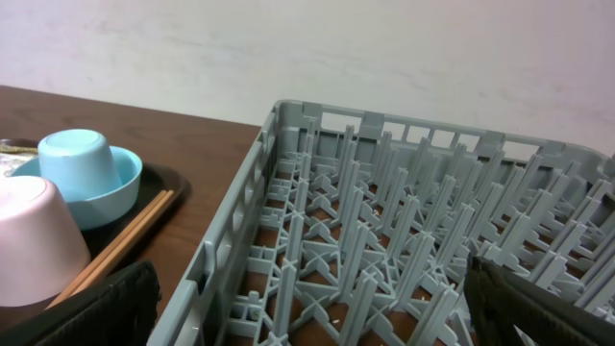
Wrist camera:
How far from the camera would you say the spot at column 536, row 223 is? Measure in centimetres. Round it. -> 41
Which has the lower depth value, the spot at column 561, row 268 or the spot at column 540, row 250? -> spot at column 561, row 268
Which has more distance from the camera: the spot at column 92, row 124 or the spot at column 104, row 224? -> spot at column 92, row 124
Between the spot at column 455, row 284 and the spot at column 569, row 141, which is at greater depth? -> spot at column 569, row 141
Any idea how far the spot at column 561, row 268 is from the spot at column 540, row 250? Measure in centimetres. Round it. -> 8
